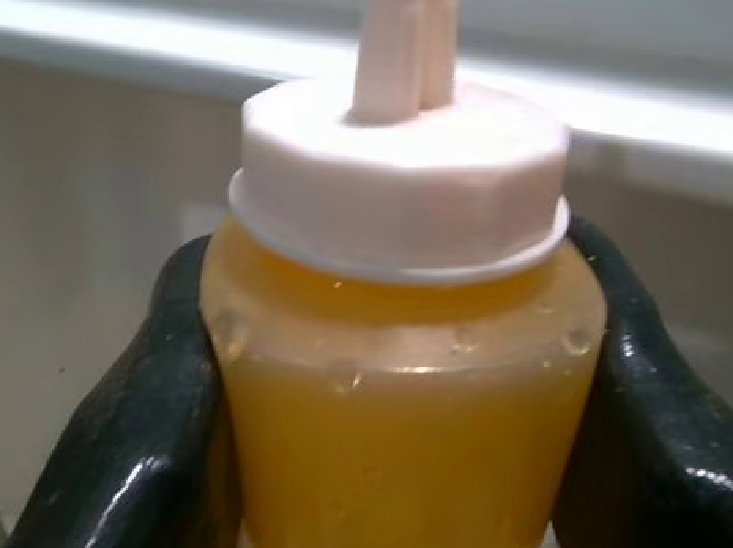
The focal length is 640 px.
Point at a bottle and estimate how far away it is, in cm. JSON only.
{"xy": [402, 311], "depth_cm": 5.7}
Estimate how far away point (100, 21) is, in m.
0.16
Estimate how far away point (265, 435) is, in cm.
6.2
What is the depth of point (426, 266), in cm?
5.7
